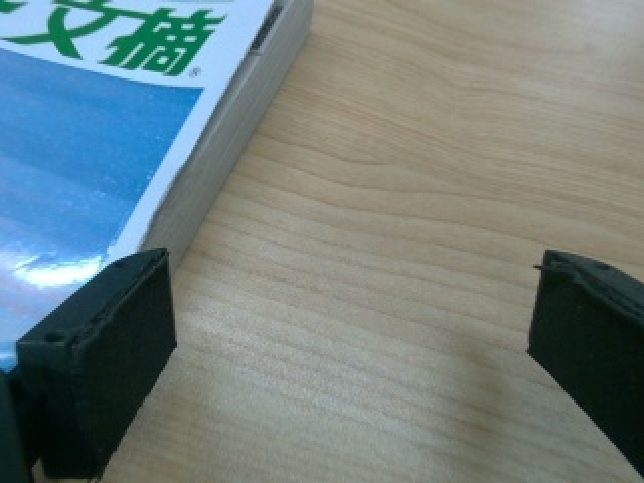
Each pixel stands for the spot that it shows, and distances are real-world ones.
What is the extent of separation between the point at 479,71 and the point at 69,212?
0.498 feet

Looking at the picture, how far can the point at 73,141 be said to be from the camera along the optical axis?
0.117 m

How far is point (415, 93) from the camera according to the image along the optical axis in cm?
16.2

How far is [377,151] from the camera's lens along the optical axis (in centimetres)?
14.7

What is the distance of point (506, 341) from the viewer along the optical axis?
117 mm

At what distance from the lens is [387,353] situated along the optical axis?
11.3 cm

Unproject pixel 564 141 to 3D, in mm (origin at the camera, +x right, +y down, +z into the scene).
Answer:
(85, -35, 155)

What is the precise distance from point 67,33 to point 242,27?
5.9 centimetres

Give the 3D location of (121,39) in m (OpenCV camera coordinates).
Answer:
(-0.064, -0.065, 0.137)

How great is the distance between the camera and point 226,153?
0.130m

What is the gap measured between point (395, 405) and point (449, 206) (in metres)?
0.063

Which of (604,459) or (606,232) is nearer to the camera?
(604,459)

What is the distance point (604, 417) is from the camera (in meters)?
0.071

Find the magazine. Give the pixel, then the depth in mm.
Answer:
(39, 151), 115 mm

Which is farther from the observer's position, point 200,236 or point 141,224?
point 200,236

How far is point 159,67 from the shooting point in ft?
0.424

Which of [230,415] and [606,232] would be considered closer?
[230,415]

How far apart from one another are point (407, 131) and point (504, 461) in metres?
0.104
